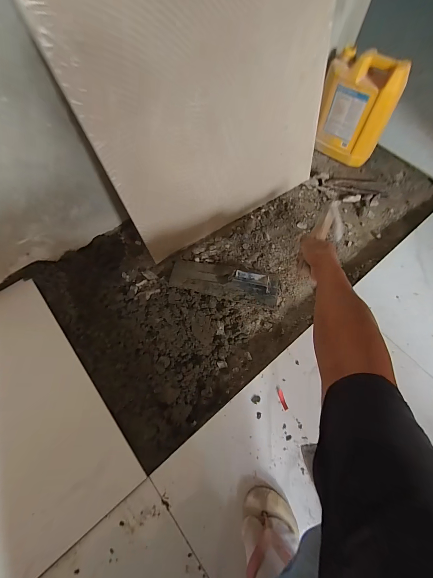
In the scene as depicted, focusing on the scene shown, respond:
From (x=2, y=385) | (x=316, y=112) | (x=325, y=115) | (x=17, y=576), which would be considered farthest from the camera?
(x=325, y=115)

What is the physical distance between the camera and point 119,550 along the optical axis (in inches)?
18.08

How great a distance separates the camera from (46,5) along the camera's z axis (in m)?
0.354

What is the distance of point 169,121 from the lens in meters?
0.540

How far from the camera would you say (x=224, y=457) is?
1.729 ft

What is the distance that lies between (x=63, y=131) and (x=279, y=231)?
1.986 ft

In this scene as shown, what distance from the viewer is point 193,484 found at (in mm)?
507

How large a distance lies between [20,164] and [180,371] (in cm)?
53.1

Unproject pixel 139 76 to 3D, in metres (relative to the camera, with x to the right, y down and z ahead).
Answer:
(-0.138, -0.380, 0.458)

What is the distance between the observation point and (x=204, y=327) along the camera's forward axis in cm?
63.4

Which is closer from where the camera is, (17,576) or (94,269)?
(17,576)

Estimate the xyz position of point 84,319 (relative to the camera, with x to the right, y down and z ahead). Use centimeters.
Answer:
(-33.0, 7.7, 64.0)

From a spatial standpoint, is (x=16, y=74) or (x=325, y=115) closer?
(x=16, y=74)

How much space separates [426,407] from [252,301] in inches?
17.72

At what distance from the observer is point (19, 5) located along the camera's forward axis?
343mm

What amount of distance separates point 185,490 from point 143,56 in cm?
79.9

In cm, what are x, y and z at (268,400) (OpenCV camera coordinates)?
(11.5, 24.4, 56.4)

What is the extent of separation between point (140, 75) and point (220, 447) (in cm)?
73.0

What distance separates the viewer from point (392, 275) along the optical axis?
2.300 ft

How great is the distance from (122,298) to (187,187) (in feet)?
1.124

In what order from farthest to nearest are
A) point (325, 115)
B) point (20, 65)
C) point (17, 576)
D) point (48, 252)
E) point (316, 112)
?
point (325, 115), point (316, 112), point (48, 252), point (17, 576), point (20, 65)

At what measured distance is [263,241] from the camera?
0.792m

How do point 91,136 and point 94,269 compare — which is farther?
point 94,269
